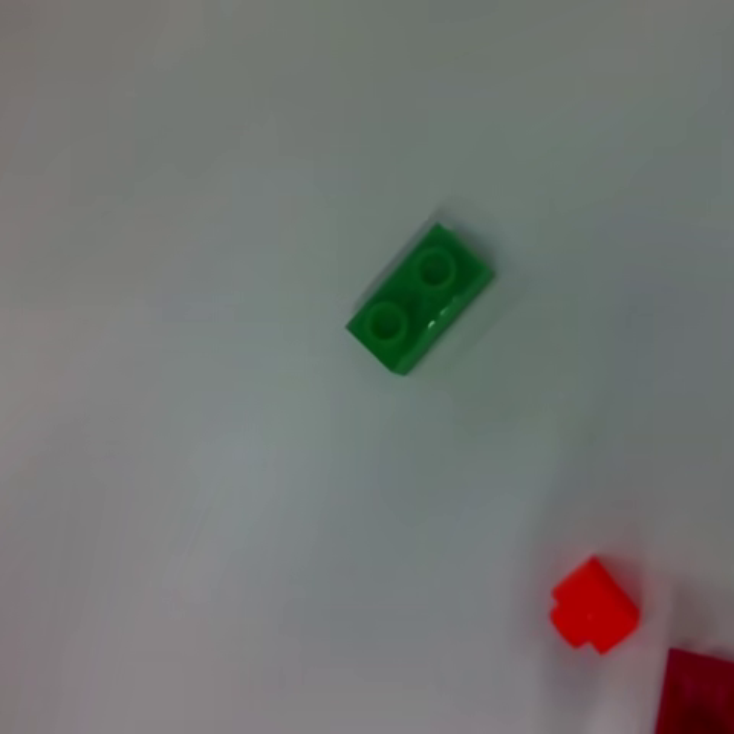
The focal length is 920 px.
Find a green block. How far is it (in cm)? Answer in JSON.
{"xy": [421, 298], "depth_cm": 21.3}
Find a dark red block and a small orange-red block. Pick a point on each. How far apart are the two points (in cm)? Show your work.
Dark red block: at (704, 696), depth ~ 19.1 cm
Small orange-red block: at (595, 604), depth ~ 19.7 cm
Offset across the image ~ 2.7 cm
Depth offset = 19.7 - 19.1 = 0.6 cm
Straight-line distance = sqrt(offset across the image**2 + depth offset**2) = sqrt(2.7**2 + 0.6**2) = 2.8 cm
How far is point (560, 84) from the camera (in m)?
0.214
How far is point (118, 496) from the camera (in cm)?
23.5
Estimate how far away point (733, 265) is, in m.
0.203
